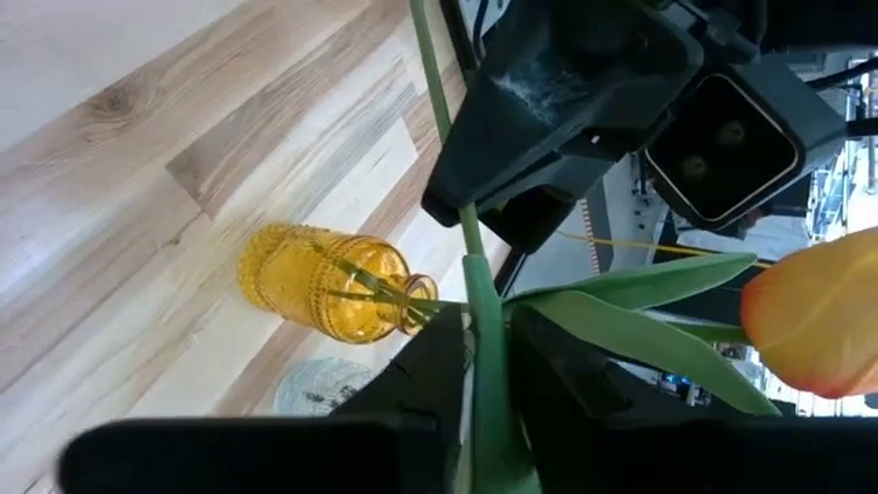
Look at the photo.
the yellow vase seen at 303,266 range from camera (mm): 257
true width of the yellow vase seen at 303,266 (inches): 2.2
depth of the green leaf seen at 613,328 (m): 0.140
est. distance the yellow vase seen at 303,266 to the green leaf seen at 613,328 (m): 0.179
